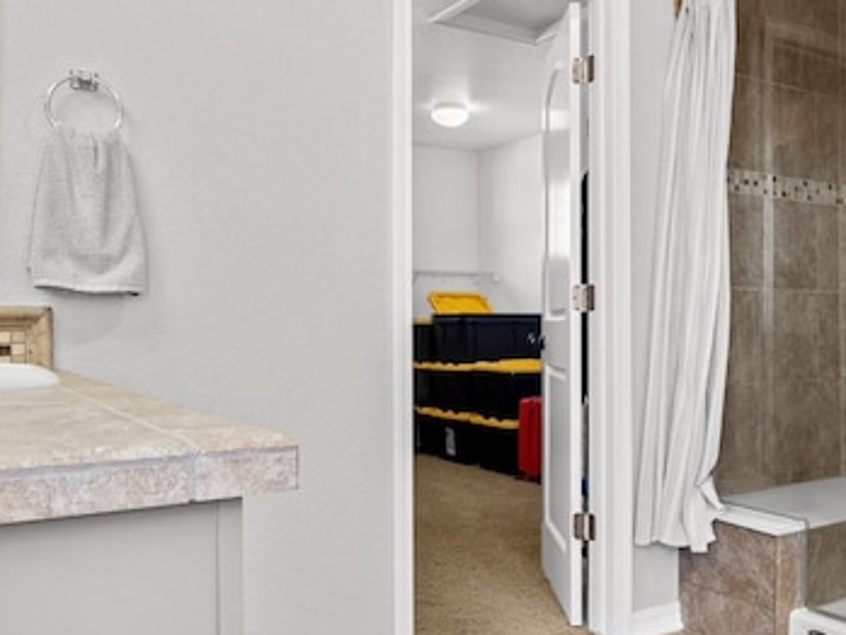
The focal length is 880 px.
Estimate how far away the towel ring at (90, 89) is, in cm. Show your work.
Edge pixels: (43, 106), (123, 106)
Physical size ~ 17.6 cm
Size in the image = 123 - 43 = 80 px
Depth = focal length * physical size / size in the image = 880 * 17.6 / 80 = 193.6 cm
